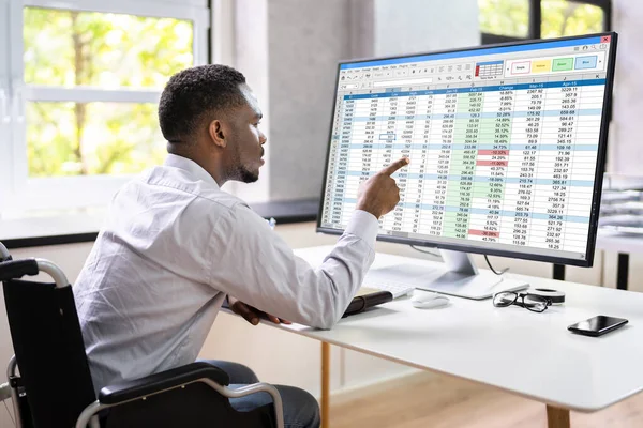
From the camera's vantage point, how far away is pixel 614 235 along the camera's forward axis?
7.53 ft

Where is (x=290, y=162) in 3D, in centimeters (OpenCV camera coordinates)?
(-12, -20, 289)

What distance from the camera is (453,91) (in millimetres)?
1669

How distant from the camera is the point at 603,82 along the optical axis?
4.78 ft

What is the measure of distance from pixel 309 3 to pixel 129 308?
6.10ft

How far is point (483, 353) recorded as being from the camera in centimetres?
124

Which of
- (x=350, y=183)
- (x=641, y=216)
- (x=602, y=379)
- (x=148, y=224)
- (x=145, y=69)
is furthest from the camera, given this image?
(x=145, y=69)

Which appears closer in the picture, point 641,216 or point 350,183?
point 350,183

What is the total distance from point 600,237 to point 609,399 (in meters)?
1.37

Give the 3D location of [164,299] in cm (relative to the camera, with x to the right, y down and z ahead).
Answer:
(-27, 15, 131)

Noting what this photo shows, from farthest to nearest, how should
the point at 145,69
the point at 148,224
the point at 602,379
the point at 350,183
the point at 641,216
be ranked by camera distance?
the point at 145,69, the point at 641,216, the point at 350,183, the point at 148,224, the point at 602,379

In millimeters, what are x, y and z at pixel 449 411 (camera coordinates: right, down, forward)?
(470, 725, 2770)

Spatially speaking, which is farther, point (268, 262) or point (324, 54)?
point (324, 54)

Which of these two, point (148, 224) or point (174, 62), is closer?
point (148, 224)

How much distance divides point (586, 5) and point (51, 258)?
378 centimetres

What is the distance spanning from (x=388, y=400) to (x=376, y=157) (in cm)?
135

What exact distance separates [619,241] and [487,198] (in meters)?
0.81

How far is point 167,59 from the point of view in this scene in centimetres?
276

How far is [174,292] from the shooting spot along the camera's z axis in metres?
1.32

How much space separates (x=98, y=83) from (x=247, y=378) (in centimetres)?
136

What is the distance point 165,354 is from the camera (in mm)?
1340

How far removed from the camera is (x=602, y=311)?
1.52 m

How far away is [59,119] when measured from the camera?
254cm
